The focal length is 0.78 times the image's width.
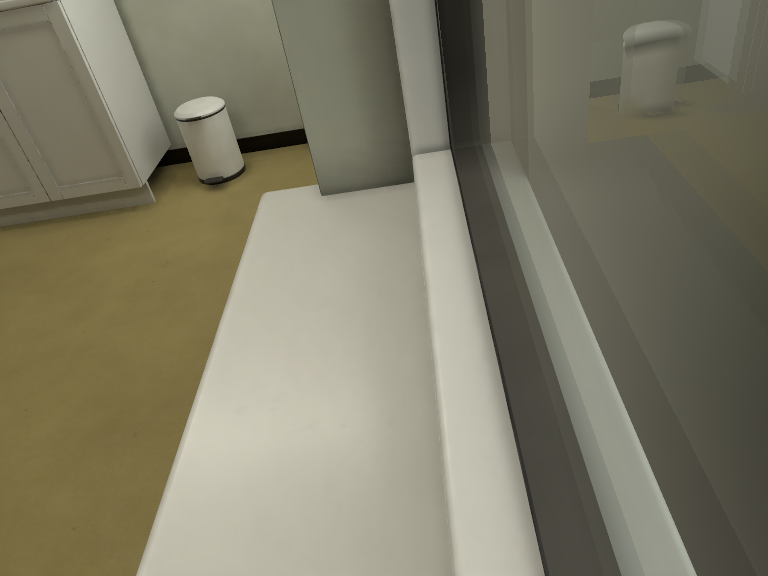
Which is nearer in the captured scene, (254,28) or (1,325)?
(1,325)

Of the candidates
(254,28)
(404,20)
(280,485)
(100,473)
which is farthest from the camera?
(254,28)

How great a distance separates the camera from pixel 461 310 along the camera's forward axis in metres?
0.299

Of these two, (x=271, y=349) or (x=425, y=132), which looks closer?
(x=271, y=349)

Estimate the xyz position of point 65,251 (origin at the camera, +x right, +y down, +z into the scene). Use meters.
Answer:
(-1.234, -0.141, 2.337)

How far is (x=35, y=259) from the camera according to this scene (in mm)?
2325

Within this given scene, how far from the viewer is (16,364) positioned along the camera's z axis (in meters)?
1.807

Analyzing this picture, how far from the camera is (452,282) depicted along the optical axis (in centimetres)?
31.9

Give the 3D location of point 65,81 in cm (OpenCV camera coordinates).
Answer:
(-116.4, -75.5, 220.5)

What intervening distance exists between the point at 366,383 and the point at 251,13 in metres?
2.492

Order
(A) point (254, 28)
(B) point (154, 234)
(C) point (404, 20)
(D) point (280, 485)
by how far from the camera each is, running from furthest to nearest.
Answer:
1. (A) point (254, 28)
2. (B) point (154, 234)
3. (C) point (404, 20)
4. (D) point (280, 485)

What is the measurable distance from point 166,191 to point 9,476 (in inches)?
57.79

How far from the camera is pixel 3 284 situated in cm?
220.9

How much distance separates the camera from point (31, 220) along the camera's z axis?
260.3 centimetres

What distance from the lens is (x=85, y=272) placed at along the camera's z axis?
2.181m

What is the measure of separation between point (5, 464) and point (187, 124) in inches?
57.62

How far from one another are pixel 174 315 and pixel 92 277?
0.485m

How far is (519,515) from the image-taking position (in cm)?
20.8

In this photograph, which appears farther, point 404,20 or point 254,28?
point 254,28

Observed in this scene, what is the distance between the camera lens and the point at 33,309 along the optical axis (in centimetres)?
203.8

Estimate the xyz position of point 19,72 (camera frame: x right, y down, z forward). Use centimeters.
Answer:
(-132.0, -78.0, 218.5)

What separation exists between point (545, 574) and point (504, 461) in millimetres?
46

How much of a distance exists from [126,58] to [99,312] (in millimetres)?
1150
